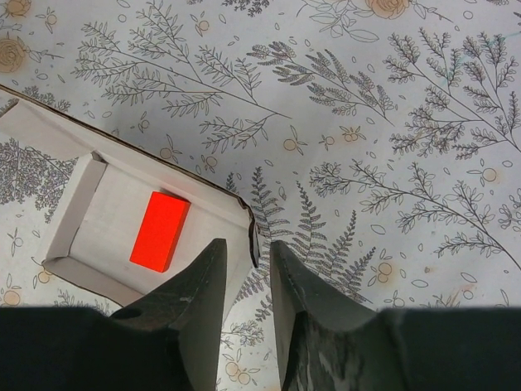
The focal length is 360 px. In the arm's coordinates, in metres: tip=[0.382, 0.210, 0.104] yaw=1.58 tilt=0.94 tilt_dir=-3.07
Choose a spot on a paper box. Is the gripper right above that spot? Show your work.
Paper box: pixel (89, 238)
Going straight down, the gripper lands at: (261, 238)
Error right in the image ≈ -0.124 m
Error up in the image ≈ 0.001 m
Image right, in the arm's axes = (cos(yaw), sin(yaw)) = (cos(1.58), sin(1.58)) = (-0.009, 1.000)
Image up, in the arm's axes = (-sin(yaw), cos(yaw)) = (-1.000, -0.009)
Move = error right × image right + error up × image up = -0.124 × (-0.009, 1.000) + 0.001 × (-1.000, -0.009) = (0.000, -0.124) m
Goal = tip + move = (0.382, 0.210) + (0.000, -0.124) = (0.382, 0.086) m
Distance to move = √(0.000² + (-0.124)²) = 0.124 m
Lined up (within 0.02 m)? 0.124 ≥ 0.02, so no
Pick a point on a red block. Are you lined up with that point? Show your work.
Red block: pixel (166, 210)
Going straight down, the gripper lands at: (261, 238)
Error right in the image ≈ -0.063 m
Error up in the image ≈ 0.020 m
Image right, in the arm's axes = (cos(yaw), sin(yaw)) = (cos(1.58), sin(1.58)) = (-0.009, 1.000)
Image up, in the arm's axes = (-sin(yaw), cos(yaw)) = (-1.000, -0.009)
Move = error right × image right + error up × image up = -0.063 × (-0.009, 1.000) + 0.020 × (-1.000, -0.009) = (-0.019, -0.063) m
Goal = tip + move = (0.382, 0.210) + (-0.019, -0.063) = (0.363, 0.147) m
Distance to move = √((-0.019)² + (-0.063)²) = 0.066 m
Lined up (within 0.02 m)? 0.066 ≥ 0.02, so no
